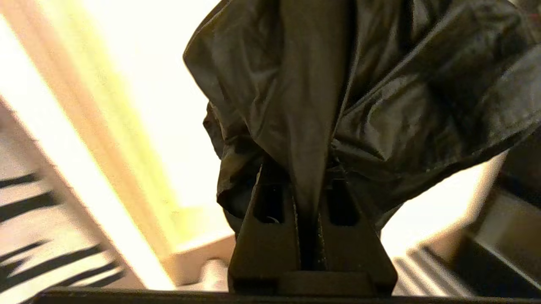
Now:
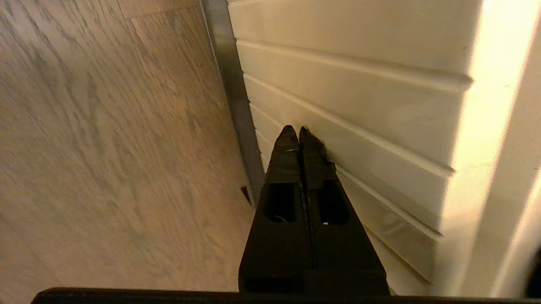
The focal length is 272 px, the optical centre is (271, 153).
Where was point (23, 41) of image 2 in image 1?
out of view
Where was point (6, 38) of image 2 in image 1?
out of view
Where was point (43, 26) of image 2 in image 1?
out of view
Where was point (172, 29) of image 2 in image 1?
out of view
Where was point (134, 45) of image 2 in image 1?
out of view
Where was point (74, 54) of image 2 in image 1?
out of view
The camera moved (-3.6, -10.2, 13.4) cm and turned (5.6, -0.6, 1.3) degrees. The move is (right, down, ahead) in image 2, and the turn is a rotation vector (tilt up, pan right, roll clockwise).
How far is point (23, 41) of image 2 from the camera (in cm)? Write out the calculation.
Match in image 1: out of view, so can't triangulate
Depth ≈ 33.1 cm
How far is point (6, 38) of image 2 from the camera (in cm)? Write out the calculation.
Match in image 1: out of view, so can't triangulate
Depth ≈ 32.4 cm
